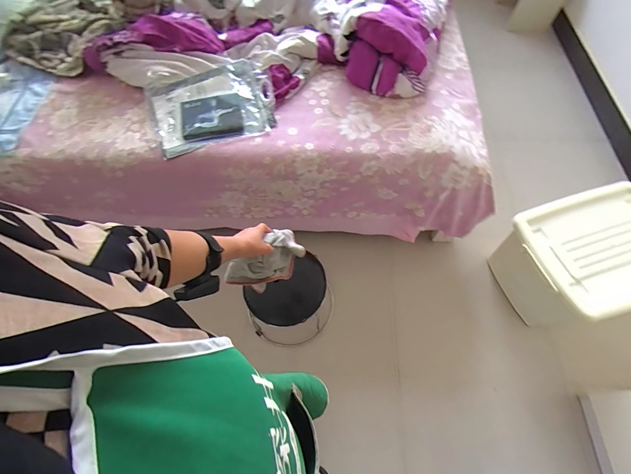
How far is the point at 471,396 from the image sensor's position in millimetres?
1122

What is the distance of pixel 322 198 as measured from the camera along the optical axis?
1.139 metres

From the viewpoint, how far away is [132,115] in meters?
1.135

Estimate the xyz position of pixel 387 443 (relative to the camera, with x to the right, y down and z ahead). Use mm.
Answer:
(256, 730, 1119)

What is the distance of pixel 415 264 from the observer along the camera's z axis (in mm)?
1279

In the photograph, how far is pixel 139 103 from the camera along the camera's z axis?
1.142 meters

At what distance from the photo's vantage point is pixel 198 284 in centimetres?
50.4

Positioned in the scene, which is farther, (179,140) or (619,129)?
(619,129)

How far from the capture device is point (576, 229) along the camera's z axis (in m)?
1.064

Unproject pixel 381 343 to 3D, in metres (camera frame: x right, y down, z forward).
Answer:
(0.261, 0.419, 1.240)

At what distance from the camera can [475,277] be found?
4.410ft

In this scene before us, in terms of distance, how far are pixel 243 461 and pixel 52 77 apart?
1.619 metres

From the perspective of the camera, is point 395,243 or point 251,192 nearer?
point 251,192

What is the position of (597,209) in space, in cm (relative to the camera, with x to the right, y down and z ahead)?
(96.9, -9.3, 108.6)

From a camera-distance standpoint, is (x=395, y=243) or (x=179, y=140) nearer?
(x=179, y=140)

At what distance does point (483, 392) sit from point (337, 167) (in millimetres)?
939

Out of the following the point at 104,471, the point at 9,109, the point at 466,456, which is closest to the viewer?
the point at 104,471

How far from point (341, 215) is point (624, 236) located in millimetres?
936

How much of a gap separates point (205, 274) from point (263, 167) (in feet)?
2.000

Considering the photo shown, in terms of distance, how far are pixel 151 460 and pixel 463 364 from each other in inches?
48.85

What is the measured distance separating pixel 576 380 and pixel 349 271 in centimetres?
87.6

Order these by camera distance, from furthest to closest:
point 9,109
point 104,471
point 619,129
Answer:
point 619,129
point 9,109
point 104,471

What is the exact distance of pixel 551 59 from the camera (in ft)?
6.140
